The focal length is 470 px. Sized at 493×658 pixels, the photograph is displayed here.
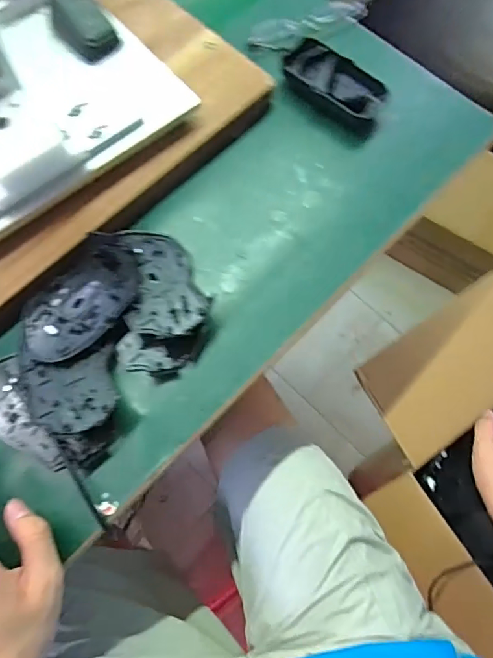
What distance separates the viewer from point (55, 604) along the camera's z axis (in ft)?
1.05

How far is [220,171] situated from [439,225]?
764 millimetres

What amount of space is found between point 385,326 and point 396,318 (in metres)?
0.03

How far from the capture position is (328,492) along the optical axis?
1.678ft

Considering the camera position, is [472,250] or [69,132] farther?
[472,250]

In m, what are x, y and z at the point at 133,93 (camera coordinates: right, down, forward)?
(-0.101, -0.211, 0.422)

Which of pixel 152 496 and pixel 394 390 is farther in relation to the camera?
pixel 152 496

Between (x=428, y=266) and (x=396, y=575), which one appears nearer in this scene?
(x=396, y=575)

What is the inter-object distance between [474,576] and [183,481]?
0.59m

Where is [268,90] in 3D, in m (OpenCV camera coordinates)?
(0.021, -0.232, 0.459)

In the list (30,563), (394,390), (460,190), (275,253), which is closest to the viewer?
(30,563)

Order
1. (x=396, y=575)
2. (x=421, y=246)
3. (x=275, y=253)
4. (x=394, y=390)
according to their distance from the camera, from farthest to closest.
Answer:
(x=421, y=246) > (x=394, y=390) > (x=396, y=575) > (x=275, y=253)

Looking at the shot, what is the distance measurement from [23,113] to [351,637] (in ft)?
1.80

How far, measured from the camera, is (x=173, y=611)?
559 millimetres

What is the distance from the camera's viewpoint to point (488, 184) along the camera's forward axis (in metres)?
1.00

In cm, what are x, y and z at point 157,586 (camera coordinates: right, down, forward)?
(-10.7, 31.2, 57.2)

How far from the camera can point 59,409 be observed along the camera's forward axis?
1.170 feet

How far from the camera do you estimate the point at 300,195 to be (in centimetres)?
45.8

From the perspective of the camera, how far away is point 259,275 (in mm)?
433

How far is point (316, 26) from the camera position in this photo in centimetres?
49.8

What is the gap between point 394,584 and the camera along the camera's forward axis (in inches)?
19.53

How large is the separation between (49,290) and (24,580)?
0.22m

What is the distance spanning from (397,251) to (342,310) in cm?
20.2
